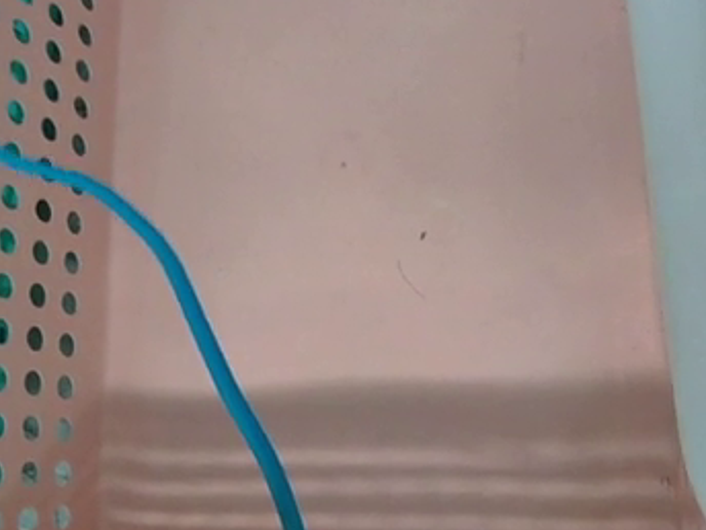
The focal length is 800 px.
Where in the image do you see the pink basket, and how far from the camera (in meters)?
(460, 134), 0.268 meters

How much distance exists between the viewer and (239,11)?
30.8cm

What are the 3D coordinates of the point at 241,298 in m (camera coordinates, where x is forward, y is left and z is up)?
(0.280, 0.039, -0.012)

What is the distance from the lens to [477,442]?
243 mm

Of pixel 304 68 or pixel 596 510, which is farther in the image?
pixel 304 68

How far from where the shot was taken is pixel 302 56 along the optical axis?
29.4 centimetres

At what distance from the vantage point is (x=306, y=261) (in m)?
0.275

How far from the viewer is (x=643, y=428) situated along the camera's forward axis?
0.751 feet

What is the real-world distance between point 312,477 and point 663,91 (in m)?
0.163

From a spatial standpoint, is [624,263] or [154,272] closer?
[624,263]

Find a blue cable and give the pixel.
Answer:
[276,469]

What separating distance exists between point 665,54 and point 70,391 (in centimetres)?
21.6

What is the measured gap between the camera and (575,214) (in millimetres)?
249

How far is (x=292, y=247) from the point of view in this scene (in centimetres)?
27.8

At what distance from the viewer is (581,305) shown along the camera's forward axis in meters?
0.242

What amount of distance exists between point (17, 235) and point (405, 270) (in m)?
0.128

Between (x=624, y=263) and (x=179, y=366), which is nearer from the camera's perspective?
(x=624, y=263)

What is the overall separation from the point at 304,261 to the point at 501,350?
7.3 centimetres

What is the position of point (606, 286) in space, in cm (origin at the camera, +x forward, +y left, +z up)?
(24.1, -7.4, -0.7)
